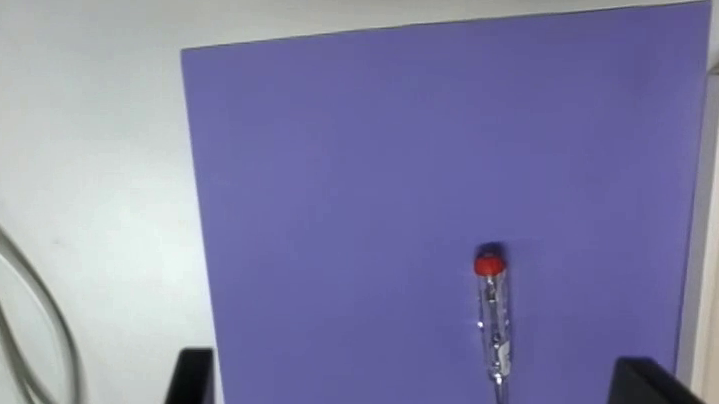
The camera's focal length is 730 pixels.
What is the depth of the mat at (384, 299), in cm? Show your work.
Physical size: about 25.6 cm
Edge pixels: (213, 314), (683, 275)
Size in the image = sqrt((683 - 213)^2 + (314 - 275)^2) = 472 px
Distance = focal length * physical size / size in the image = 730 * 25.6 / 472 = 39.6 cm
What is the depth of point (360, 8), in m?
0.363
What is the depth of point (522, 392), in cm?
42.3
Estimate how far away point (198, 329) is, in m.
0.431
